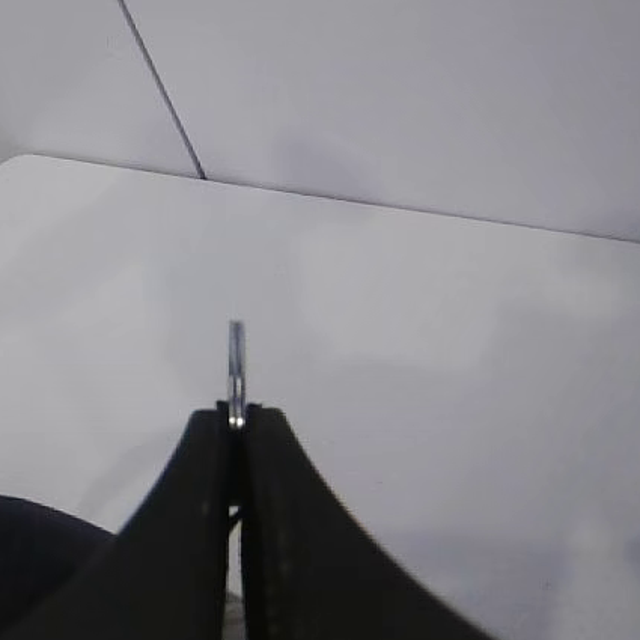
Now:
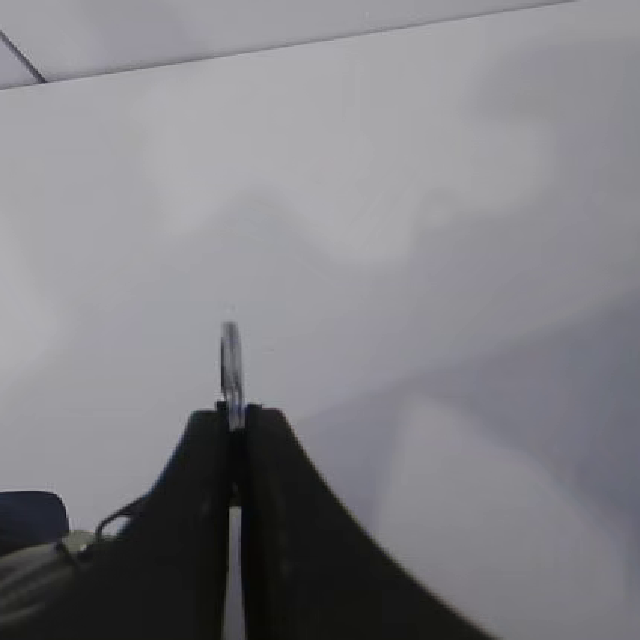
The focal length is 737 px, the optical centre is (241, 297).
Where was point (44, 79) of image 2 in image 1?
[206, 176]
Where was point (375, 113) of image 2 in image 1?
[505, 297]
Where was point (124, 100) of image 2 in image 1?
[277, 216]
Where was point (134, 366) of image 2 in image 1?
hidden
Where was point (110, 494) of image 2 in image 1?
hidden
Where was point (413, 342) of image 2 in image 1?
[506, 510]
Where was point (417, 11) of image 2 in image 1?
[559, 219]
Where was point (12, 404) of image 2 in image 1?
[131, 458]
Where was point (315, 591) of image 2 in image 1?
on the gripper
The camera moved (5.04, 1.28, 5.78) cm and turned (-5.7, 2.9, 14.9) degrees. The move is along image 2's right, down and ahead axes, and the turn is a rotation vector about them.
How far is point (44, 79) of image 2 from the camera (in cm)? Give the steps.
In image 1: (206, 176)
Lens distortion: small
With the camera's turn undone = (206, 176) rotated by (5.7, -2.9, -14.9) degrees = (127, 118)
Parallax in x = 127 − 44 = 83 px
Pixels from centre = 127 − 241 = -114 px
Depth = (focal length × move right − pixels from centre × move ahead) ÷ parallax = (737 × 5.04 − (-114) × 5.78) ÷ 83 = (3714.48 − (-658.92)) ÷ 83 = 4373.4 ÷ 83 = 52.7 cm
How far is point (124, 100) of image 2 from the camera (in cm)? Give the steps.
In image 1: (277, 216)
Lens distortion: small
With the camera's turn undone = (277, 216) rotated by (5.7, -2.9, -14.9) degrees = (208, 140)
Parallax in x = 208 − 124 = 84 px
Pixels from centre = 208 − 241 = -33 px
Depth = (focal length × move right − pixels from centre × move ahead) ÷ parallax = (737 × 5.04 − (-33) × 5.78) ÷ 84 = (3714.48 − (-190.74)) ÷ 84 = 3905.22 ÷ 84 = 46.5 cm
